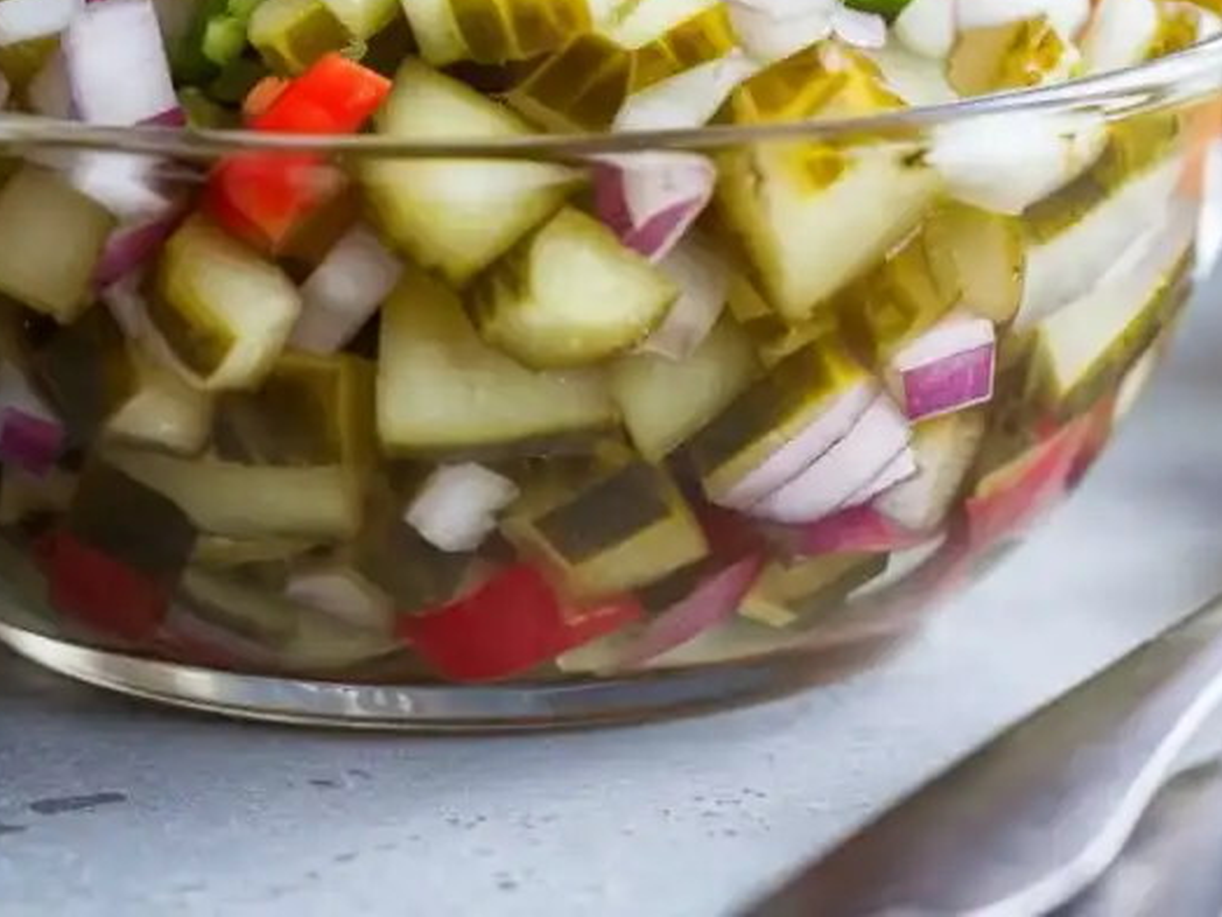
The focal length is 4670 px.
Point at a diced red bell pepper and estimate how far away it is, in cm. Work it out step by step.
Location: (509, 626)
Endpoints: (404, 638), (642, 605)
Span in the image = √((642 - 404)² + (638 - 605)²) = 240 px
Actual span ≈ 2.1 cm
Depth = focal length · actual span / span in the image = 4670 · 2.1 / 240 = 40.9 cm
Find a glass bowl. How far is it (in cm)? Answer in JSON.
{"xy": [423, 421], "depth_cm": 39.2}
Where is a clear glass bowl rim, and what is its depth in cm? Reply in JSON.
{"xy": [236, 143], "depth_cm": 38.7}
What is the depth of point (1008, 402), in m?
0.415
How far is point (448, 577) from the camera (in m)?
0.402
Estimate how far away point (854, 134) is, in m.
0.390
